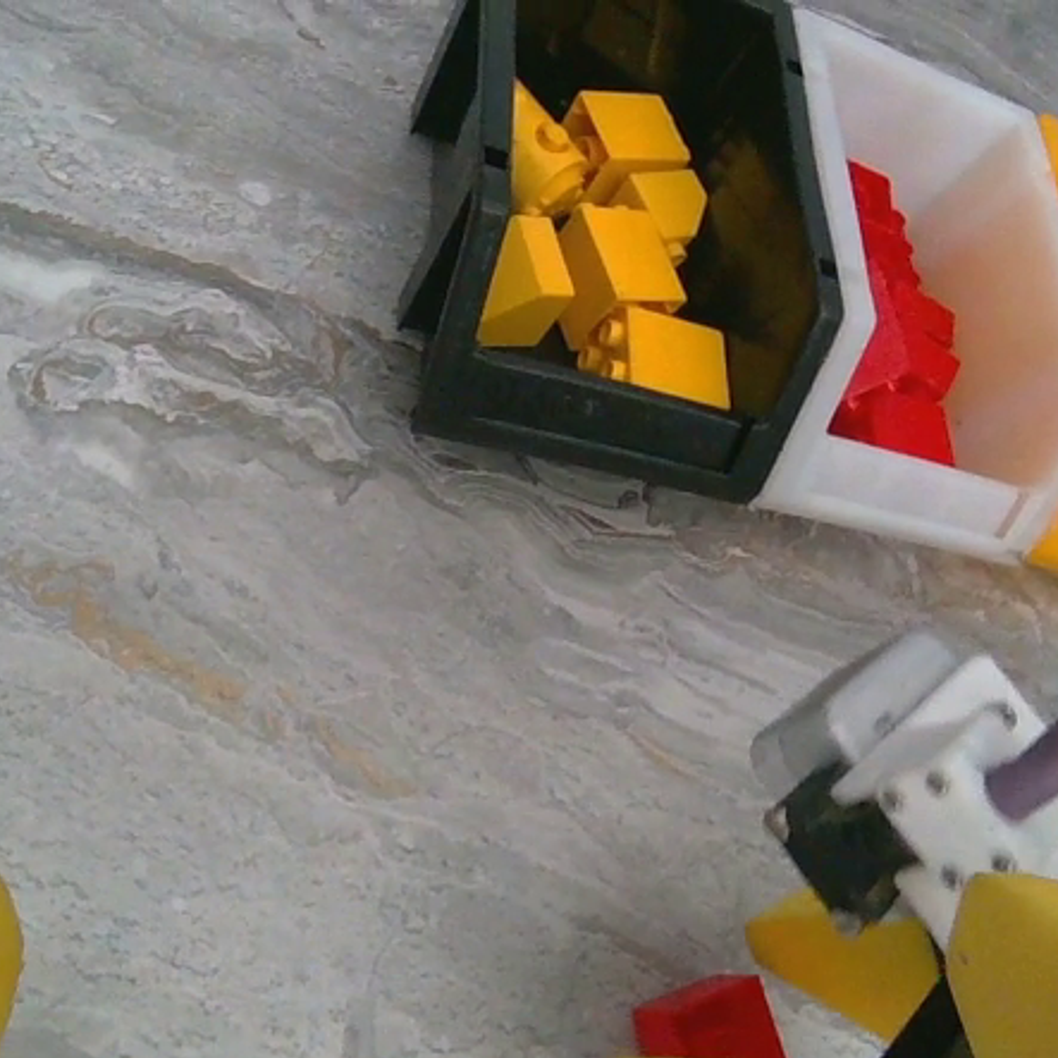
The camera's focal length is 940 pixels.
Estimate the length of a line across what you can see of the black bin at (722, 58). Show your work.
Real span ≈ 12.7 cm
Edge pixels: (426, 250), (829, 250)
Span in pixels = 829 - 426 = 403 px
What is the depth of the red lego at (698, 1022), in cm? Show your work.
Real span ≈ 3.8 cm
Edge pixels: (634, 1022), (774, 1022)
Span in pixels = 774 - 634 = 140 px
Distance = focal length · real span / span in pixels = 940 · 3.8 / 140 = 25.5 cm
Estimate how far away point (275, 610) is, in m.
0.27
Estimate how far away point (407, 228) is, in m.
0.34
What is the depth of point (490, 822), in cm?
26.8
